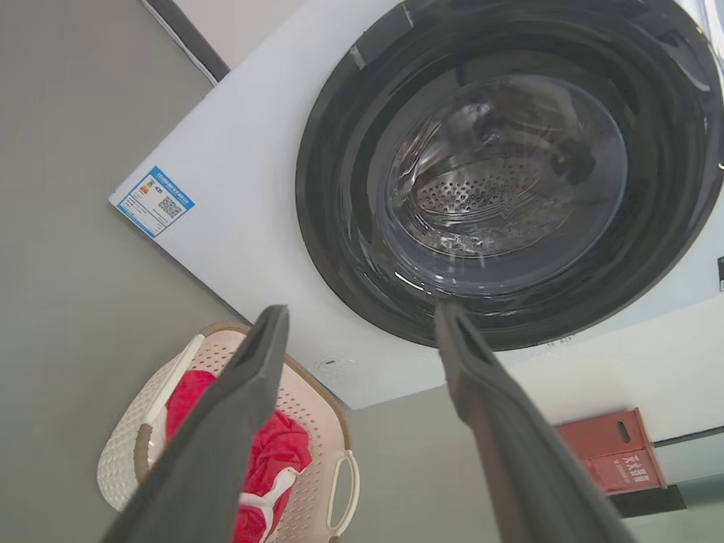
(1) how far apart the point at [441, 78] and the red crate seen at [607, 453]
Answer in cm. Format: JSON
Solution: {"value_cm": 218.1}
(2) depth of the point at [516, 227]
Answer in cm. Format: JSON
Solution: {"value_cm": 56.7}
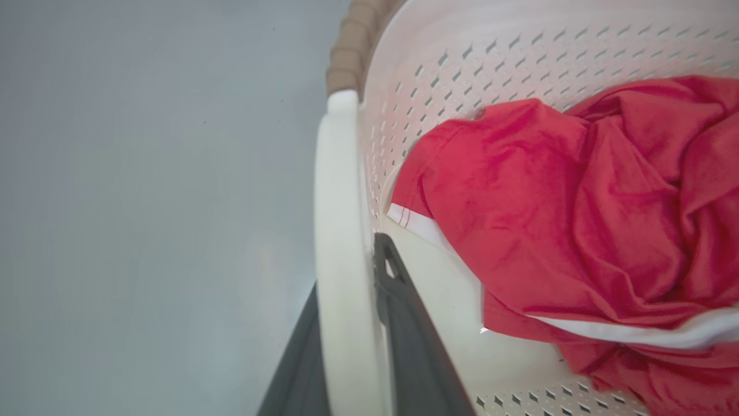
(3) how far apart the point at [441, 184] and the point at [451, 166]
Answer in cm. Format: JSON
Solution: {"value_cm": 1.3}
(4) depth of the point at [451, 166]
Answer in cm. Format: JSON
Solution: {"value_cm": 17.8}
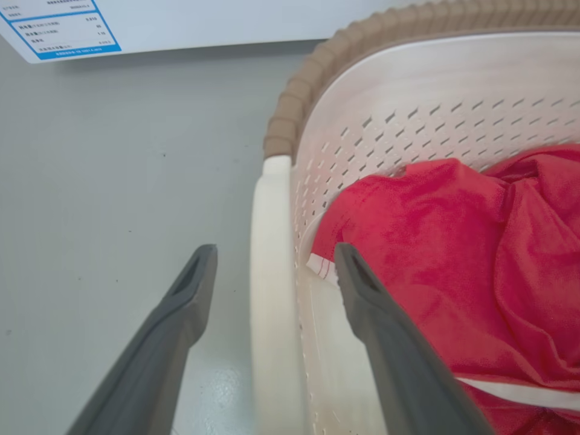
(5) how far apart the grey floor seen at [47, 211] and the point at [452, 128]
Answer in cm. Format: JSON
Solution: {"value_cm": 30.9}
(6) depth of the grey floor seen at [47, 211]
Answer in cm. Format: JSON
Solution: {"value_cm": 23.7}
